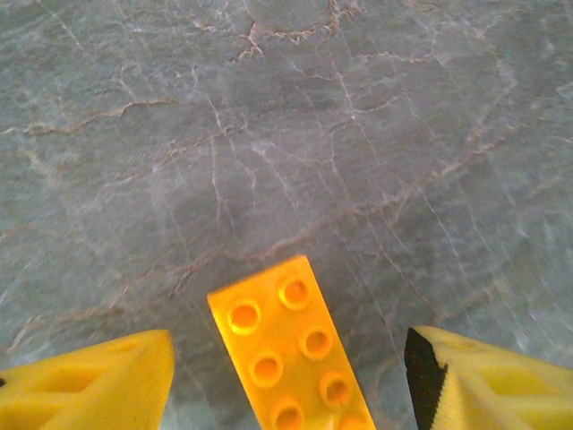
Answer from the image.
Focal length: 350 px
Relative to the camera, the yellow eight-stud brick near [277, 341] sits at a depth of 4 inches.
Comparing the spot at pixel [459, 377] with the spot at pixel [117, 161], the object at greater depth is the spot at pixel [117, 161].
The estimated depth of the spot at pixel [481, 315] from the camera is 5 inches.
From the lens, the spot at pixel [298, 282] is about 4 inches away.
